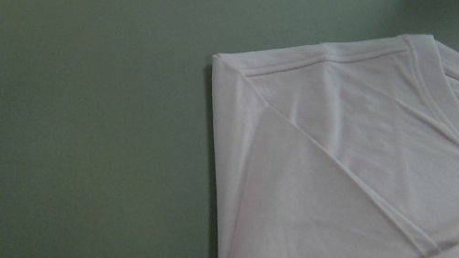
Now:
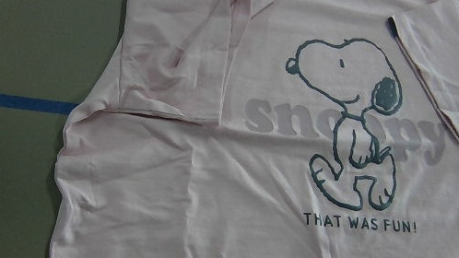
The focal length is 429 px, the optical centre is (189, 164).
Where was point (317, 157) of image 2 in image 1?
out of view
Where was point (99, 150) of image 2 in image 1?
out of view
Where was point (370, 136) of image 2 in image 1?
out of view
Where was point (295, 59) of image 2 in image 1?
out of view
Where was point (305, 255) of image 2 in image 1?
out of view
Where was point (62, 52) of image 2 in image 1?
out of view
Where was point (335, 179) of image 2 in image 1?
out of view
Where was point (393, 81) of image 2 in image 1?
out of view
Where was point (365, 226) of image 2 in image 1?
out of view
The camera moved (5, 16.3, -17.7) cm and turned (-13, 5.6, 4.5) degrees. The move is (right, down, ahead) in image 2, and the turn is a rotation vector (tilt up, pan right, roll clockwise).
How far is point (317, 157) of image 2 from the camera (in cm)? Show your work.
In image 1: out of view, so can't triangulate
Depth by eye ~ 37.1 cm
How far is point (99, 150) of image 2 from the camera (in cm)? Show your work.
In image 1: out of view, so can't triangulate
Depth by eye ~ 32.2 cm
